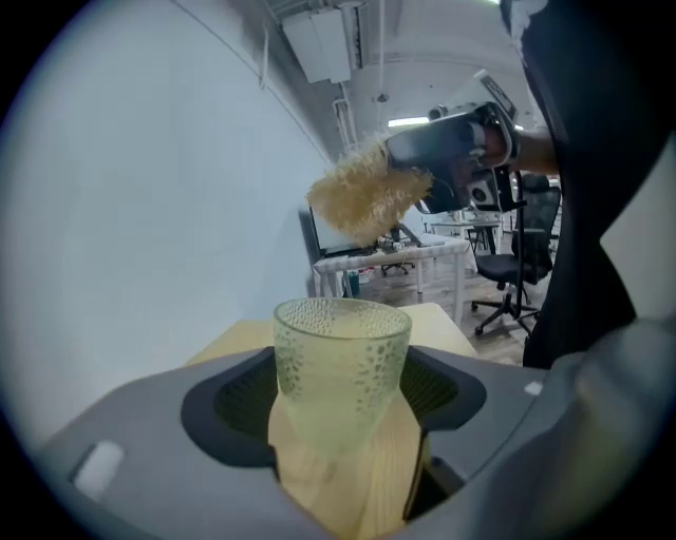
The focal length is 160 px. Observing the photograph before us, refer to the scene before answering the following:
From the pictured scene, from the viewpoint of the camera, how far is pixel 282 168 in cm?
93.7

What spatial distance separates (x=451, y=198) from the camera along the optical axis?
157mm

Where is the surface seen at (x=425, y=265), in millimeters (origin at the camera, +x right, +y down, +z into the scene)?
(1736, -85, 2933)

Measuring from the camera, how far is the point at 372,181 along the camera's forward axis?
0.101 metres

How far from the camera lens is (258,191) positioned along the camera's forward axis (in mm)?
682

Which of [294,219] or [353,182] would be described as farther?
[294,219]

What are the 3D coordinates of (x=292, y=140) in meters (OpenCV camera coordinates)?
(-0.392, -1.109, 1.118)

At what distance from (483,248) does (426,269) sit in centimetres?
124.6

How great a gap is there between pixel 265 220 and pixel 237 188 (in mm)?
212

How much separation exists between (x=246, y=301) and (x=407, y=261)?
87.7cm

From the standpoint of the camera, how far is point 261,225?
694 mm

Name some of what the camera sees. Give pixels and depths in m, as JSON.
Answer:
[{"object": "scrubber", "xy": [363, 194], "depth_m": 0.103}]

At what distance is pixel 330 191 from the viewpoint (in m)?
0.105

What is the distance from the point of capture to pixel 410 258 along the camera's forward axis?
3.054 feet

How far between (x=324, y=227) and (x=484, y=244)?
3.054m

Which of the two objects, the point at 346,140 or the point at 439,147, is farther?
the point at 346,140

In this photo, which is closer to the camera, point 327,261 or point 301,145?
point 327,261

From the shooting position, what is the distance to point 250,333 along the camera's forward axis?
1.291 feet
